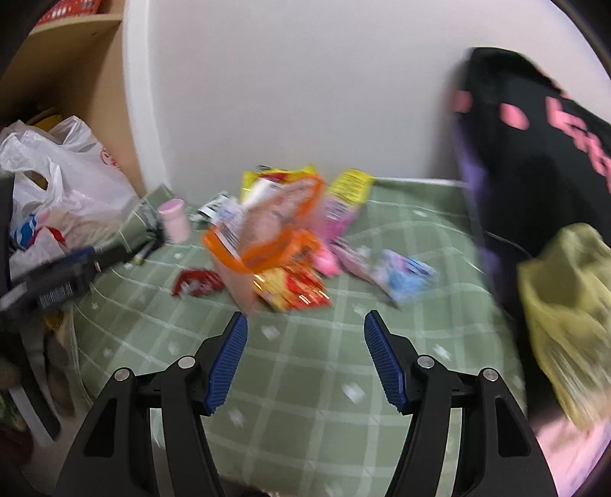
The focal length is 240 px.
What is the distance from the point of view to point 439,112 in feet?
0.839

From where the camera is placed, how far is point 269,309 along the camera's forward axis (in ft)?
0.854

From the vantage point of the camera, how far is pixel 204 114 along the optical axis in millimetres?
321

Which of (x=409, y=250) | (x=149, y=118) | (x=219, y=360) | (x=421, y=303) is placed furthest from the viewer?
(x=149, y=118)

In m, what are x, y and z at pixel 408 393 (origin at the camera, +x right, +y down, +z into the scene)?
(0.032, 0.043, 0.060)

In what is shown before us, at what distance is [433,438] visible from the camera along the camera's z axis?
4.0 cm

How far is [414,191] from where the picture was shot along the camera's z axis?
0.301 metres

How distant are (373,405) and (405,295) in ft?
0.406

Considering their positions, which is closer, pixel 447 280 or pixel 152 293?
pixel 447 280

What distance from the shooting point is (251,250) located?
221mm

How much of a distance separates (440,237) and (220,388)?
27.8 centimetres

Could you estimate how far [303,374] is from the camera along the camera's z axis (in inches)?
7.81

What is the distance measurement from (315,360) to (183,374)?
0.544 feet

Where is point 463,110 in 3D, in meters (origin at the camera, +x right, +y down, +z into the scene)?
(0.209, -0.193, 0.213)

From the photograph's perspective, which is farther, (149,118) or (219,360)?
(149,118)

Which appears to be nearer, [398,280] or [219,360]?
[219,360]

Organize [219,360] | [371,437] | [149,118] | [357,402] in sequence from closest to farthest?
1. [219,360]
2. [371,437]
3. [357,402]
4. [149,118]

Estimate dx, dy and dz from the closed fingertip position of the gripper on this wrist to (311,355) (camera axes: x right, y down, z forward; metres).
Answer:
(0.005, 0.058, 0.085)

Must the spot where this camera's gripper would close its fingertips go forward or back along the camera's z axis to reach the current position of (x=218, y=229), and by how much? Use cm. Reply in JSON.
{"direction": "forward", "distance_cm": 4.7}

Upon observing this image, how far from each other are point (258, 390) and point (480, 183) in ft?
1.136

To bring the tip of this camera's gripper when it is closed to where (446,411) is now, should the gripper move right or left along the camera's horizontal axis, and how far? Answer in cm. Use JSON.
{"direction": "right", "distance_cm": 3.9}

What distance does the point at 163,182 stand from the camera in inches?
16.32

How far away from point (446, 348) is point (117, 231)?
0.478 meters

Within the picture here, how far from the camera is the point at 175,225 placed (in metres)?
0.358

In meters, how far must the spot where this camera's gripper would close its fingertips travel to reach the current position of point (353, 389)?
0.105

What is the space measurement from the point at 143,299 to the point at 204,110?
31.7cm

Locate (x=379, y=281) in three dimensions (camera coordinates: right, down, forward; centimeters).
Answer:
(8.6, 2.8, 26.4)
